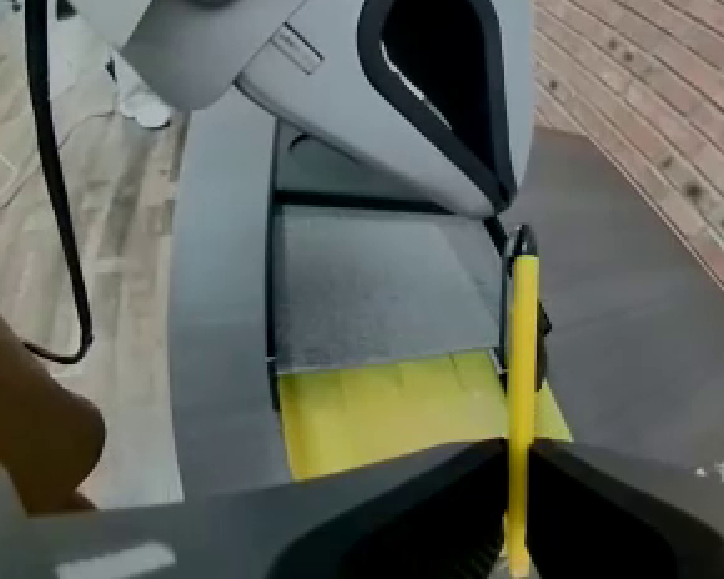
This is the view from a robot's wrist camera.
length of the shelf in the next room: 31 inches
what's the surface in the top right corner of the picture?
it's a brick wall, or something with a brick pattern.
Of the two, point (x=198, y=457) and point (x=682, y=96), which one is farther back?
point (x=682, y=96)
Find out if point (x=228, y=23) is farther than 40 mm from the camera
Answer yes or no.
yes
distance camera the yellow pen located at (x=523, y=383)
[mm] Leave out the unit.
108
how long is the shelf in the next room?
the shelf in the next room is 31 inches long.
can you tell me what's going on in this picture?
a dark gripper is holding a yellow pen-like stick upright over a grey surface, with a yellow panel and a pale grey piece of equipment behind it, plus a wood-look floor and brick pattern off to the sides.
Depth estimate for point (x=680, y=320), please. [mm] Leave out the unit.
409
